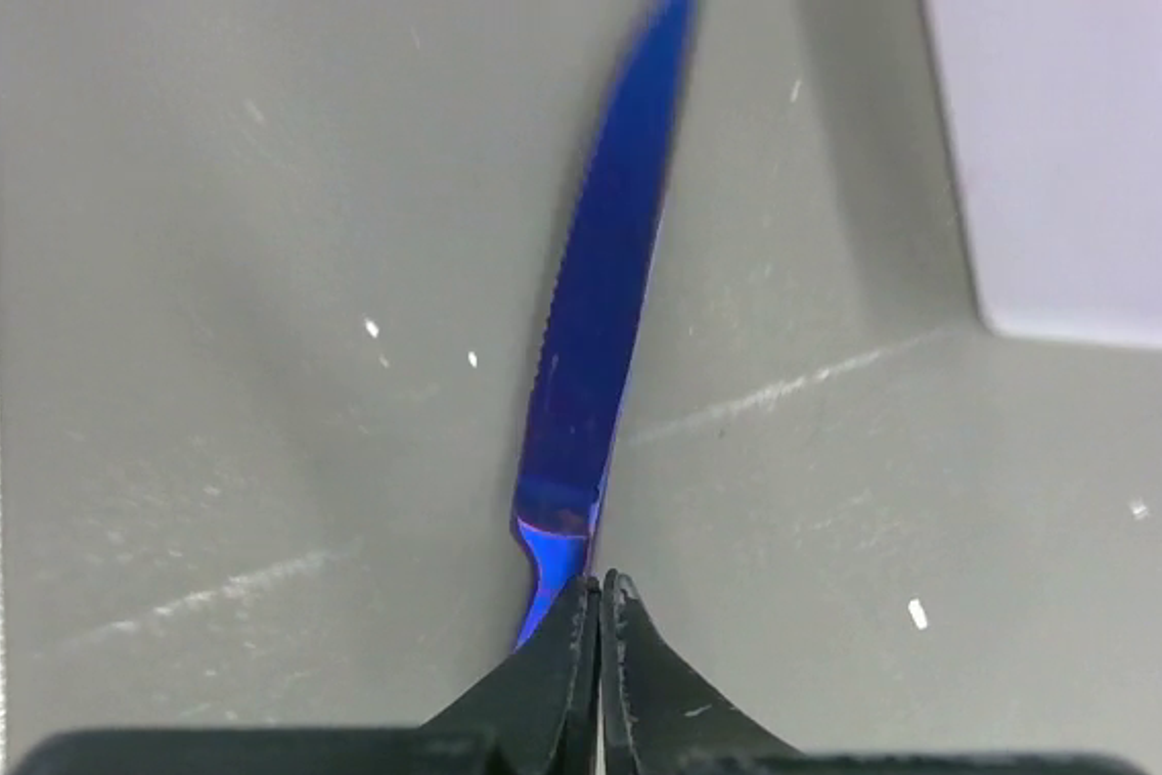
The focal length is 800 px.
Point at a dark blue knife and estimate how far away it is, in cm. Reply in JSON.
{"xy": [598, 295], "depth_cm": 16.5}
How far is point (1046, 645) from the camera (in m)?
0.202
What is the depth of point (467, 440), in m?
0.171
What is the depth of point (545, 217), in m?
0.164
